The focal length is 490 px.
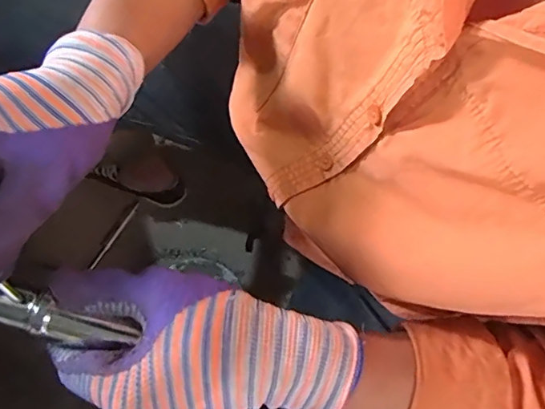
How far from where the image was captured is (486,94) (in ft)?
0.662

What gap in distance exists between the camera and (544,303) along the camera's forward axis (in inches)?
8.15

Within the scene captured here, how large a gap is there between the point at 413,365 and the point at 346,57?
0.546 feet

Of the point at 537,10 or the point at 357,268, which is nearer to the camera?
the point at 537,10

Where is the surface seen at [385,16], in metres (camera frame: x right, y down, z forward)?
(0.054, -0.090, 0.238)

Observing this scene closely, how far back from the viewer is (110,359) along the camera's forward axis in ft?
0.749

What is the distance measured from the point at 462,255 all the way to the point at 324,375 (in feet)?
0.283

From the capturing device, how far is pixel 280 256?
2.972ft

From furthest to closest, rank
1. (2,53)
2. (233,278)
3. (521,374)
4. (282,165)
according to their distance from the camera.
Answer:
(233,278) → (2,53) → (282,165) → (521,374)

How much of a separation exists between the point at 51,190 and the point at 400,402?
20.4cm

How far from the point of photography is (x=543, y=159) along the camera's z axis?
18.8 cm

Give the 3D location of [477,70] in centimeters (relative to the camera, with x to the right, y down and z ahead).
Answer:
(8.0, -5.2, 19.8)

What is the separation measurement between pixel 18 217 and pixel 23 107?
0.052 meters

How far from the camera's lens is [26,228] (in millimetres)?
224

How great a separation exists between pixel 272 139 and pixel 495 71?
0.183 m

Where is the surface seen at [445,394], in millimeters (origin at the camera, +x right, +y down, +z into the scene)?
(90, 99, 262)

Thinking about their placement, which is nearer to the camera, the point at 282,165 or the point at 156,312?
the point at 156,312

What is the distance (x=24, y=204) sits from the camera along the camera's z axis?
0.729ft

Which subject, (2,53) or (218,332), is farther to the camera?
(2,53)

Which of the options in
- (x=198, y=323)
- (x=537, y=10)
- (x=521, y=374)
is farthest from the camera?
(x=521, y=374)

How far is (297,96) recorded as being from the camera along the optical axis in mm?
307

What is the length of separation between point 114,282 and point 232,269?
0.661 m

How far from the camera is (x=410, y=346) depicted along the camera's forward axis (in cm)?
27.2
